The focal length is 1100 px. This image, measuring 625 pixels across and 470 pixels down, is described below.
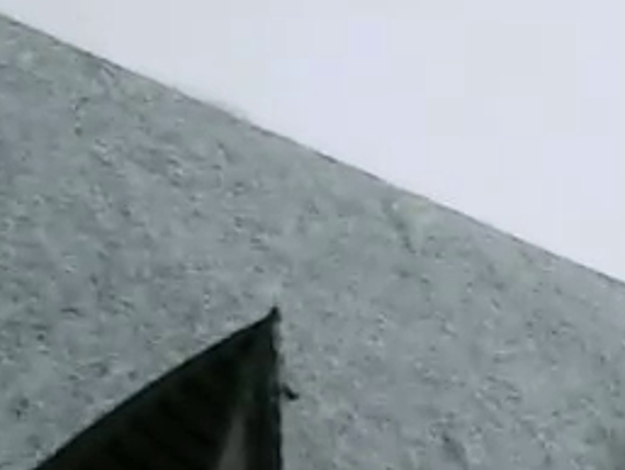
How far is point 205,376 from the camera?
0.394 ft

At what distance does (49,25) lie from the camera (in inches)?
17.97

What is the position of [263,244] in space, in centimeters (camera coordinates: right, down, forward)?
(-1.8, 0.4, 40.5)

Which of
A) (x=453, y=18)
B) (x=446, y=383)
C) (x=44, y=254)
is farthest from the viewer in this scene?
(x=453, y=18)

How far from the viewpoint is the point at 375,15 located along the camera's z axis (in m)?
0.454

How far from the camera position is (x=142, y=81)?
460mm

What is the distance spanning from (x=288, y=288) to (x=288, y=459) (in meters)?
0.083

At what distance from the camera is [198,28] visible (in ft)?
1.501

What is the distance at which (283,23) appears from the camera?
45.6 centimetres

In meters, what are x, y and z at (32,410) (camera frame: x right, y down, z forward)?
(-0.073, 0.045, 0.292)

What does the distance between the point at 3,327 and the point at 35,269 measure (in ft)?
0.099

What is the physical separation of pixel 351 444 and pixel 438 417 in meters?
0.044

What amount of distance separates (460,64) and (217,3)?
0.351 feet

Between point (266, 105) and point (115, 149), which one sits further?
point (266, 105)

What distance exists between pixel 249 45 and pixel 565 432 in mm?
202

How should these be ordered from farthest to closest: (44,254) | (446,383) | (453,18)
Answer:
(453,18)
(446,383)
(44,254)

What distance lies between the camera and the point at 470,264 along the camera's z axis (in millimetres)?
467

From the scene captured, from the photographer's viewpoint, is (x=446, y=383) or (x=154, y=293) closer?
(x=154, y=293)

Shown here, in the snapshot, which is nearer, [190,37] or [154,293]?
[154,293]

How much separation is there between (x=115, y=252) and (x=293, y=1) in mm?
148

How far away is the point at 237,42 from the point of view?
18.15 inches

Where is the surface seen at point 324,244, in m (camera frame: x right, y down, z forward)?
(0.005, 0.004, 0.425)

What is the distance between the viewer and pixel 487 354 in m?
0.416
